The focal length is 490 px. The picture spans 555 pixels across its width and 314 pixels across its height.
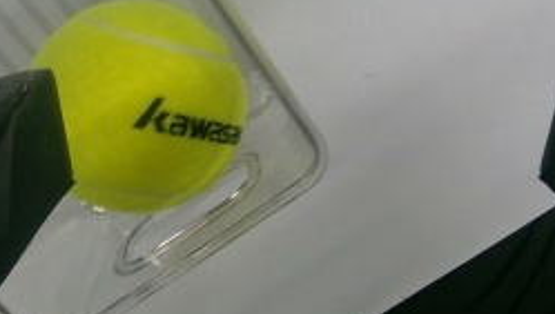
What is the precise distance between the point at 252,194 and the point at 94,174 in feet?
0.287

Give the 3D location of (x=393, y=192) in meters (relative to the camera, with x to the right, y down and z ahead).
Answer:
(0.053, 0.016, 0.224)

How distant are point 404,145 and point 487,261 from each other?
12.9cm

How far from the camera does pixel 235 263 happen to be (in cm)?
22.5

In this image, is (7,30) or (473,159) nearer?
(7,30)

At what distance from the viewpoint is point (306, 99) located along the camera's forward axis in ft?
0.658

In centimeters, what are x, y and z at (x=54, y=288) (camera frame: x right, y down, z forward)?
(-9.6, 5.7, 21.6)

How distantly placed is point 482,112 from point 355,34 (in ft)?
0.233

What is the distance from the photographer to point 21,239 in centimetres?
7.5

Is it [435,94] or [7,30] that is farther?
[435,94]

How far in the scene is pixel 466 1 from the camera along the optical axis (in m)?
0.195

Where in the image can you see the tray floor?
(181, 239)

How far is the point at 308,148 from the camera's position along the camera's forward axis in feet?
0.686

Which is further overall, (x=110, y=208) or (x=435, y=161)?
(x=435, y=161)

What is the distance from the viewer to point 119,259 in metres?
0.215

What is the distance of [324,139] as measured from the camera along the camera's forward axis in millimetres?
209

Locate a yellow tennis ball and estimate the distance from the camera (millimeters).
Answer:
[141, 105], 131 millimeters

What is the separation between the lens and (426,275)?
244 mm

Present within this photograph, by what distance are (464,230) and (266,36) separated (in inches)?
5.35
